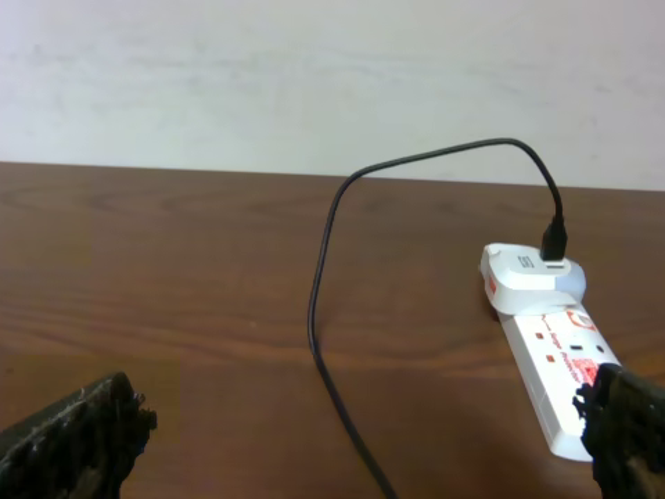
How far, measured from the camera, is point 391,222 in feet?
1.637

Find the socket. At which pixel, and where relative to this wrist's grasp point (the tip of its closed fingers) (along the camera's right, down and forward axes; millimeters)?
(554, 352), offset (144, 35, 198)

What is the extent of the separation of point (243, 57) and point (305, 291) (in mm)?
314

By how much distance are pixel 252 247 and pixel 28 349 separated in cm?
20.1

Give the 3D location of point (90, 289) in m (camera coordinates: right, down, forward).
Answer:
(-0.212, 0.035, 0.403)

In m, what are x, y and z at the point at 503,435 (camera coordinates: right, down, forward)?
(0.105, 0.114, 0.270)

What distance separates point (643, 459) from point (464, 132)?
1.784 feet

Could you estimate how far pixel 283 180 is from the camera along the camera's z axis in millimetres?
598

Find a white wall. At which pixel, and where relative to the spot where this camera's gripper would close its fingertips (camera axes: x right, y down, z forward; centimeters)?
(329,69), offset (-0.8, -25.1, 44.5)

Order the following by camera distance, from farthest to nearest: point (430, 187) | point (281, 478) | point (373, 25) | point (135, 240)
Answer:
point (430, 187) → point (373, 25) → point (135, 240) → point (281, 478)

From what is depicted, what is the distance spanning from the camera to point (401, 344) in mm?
338

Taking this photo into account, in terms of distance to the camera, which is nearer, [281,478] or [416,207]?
[281,478]

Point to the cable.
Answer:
(317, 277)

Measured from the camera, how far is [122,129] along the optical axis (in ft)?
1.951

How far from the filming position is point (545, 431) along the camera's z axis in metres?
0.267

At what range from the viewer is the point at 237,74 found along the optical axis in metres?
0.549

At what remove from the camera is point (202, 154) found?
1.987 feet

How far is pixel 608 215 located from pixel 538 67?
19.6 centimetres

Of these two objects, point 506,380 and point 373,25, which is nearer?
point 506,380

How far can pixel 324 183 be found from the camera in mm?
589
